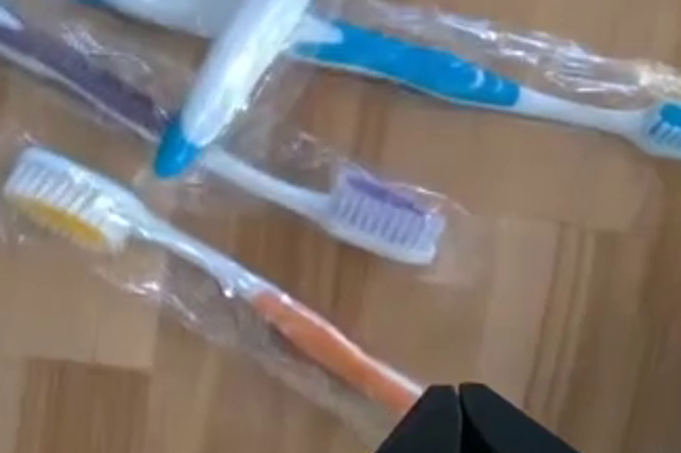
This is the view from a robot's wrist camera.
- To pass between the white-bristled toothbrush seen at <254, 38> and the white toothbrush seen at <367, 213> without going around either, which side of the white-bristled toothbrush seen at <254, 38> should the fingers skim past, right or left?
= right
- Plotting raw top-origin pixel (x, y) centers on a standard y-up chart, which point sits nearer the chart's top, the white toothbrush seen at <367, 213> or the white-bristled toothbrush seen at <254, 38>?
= the white toothbrush
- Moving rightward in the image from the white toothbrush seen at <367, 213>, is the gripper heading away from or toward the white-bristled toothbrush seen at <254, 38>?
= away from
